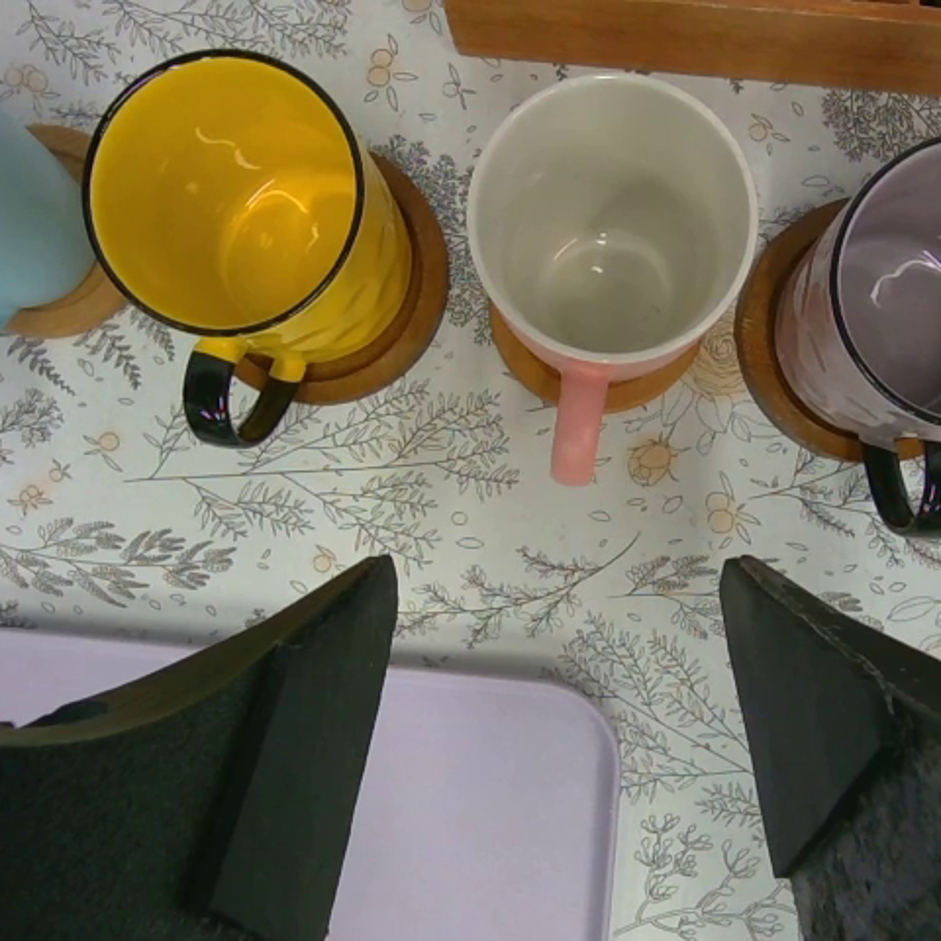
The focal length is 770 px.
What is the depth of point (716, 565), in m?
0.32
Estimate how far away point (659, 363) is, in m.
0.23
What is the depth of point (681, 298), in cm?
30.0
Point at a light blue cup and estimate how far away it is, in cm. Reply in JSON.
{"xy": [8, 244], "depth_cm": 26.8}
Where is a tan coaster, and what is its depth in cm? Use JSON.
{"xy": [73, 314], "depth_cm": 32.3}
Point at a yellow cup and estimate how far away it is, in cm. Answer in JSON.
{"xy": [244, 220], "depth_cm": 30.5}
